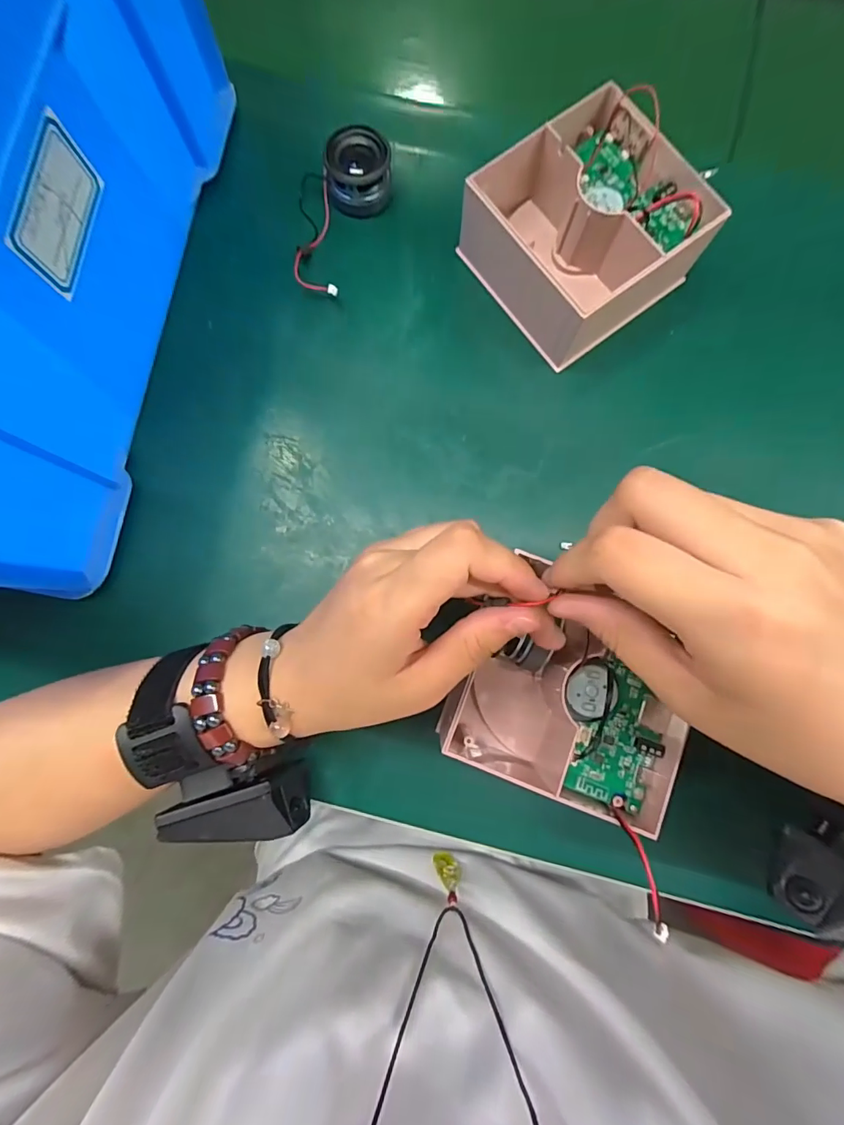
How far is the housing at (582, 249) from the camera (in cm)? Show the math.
Endpoints: (494, 300), (677, 150)
True size ≈ 13.5 cm
Size in the image = sqrt((677 - 494)^2 + (300 - 150)^2) = 237 px
Focal length ≈ 460 px
Depth = focal length * true size / size in the image = 460 * 13.5 / 237 = 26.2 cm
